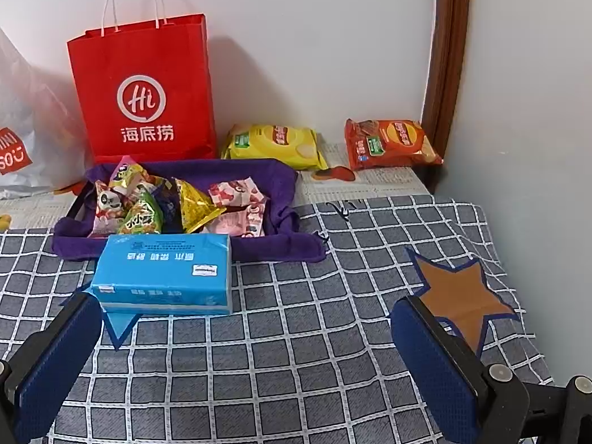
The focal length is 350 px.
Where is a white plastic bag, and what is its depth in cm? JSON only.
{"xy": [14, 132], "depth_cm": 50.2}
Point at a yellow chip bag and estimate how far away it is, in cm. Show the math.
Position in the image: (291, 145)
Edge pixels: (227, 142), (319, 150)
Apparent span = sqrt((319 - 227)^2 + (150 - 142)^2) = 92 px
True span ≈ 16.9 cm
Distance = focal length * true span / apparent span = 350 * 16.9 / 92 = 64.3 cm
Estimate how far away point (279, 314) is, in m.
0.38
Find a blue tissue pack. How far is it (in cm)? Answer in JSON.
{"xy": [144, 272], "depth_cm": 36.5}
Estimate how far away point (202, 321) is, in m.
0.38
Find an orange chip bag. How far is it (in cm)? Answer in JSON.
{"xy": [398, 142], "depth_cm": 63.7}
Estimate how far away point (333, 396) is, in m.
0.29
